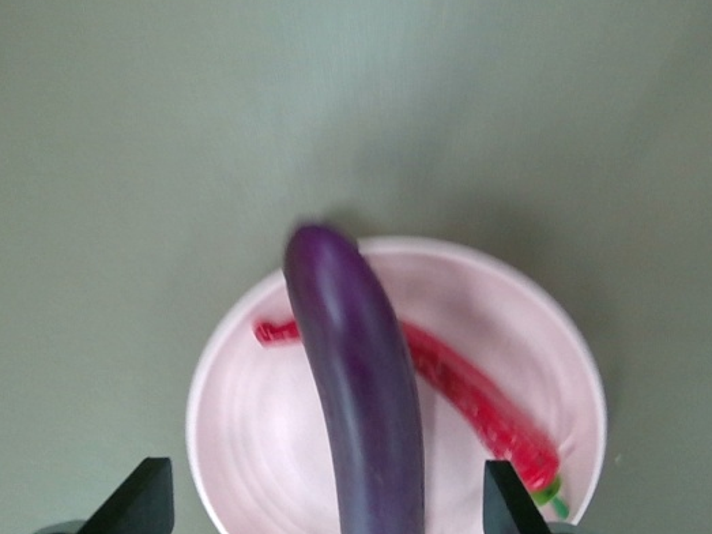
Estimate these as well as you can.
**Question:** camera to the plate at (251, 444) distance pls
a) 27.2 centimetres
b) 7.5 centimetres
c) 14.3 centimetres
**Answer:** a) 27.2 centimetres

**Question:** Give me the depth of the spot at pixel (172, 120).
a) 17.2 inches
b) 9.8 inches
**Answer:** b) 9.8 inches

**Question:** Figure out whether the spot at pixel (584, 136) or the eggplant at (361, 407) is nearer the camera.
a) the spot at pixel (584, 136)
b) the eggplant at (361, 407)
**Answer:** b) the eggplant at (361, 407)

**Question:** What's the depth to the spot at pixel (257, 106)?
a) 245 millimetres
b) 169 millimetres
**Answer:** a) 245 millimetres

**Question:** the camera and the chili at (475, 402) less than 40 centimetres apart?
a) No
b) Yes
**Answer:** b) Yes

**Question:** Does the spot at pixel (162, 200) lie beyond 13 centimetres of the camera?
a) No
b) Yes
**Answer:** b) Yes

